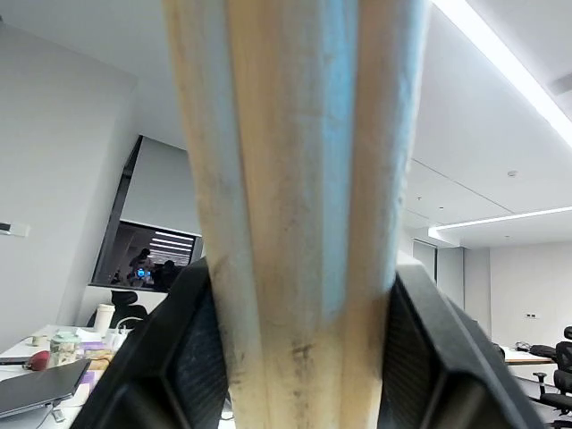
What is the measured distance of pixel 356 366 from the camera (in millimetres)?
74

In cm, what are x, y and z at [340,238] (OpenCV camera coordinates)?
(1.0, 0.1, 6.0)

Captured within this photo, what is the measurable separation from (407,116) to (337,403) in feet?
0.256

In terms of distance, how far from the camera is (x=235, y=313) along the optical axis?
6.8 centimetres

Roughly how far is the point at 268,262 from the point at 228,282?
0.012 meters

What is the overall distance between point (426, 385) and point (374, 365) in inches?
0.88

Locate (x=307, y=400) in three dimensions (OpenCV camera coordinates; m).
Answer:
(0.003, 0.048, 0.077)

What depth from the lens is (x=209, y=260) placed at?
0.212 feet

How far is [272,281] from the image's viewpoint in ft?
0.207

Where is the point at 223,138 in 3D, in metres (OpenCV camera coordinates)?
(-0.015, -0.019, 0.055)

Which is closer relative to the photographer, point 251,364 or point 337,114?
point 337,114

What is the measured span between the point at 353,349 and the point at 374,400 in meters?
0.023

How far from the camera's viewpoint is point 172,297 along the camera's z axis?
0.065 meters

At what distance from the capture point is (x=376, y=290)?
6.6 cm

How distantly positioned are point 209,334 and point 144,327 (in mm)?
14

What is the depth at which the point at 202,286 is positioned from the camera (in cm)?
6.7

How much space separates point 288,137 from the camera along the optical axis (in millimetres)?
53

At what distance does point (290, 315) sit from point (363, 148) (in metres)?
0.042

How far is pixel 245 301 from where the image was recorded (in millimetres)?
66
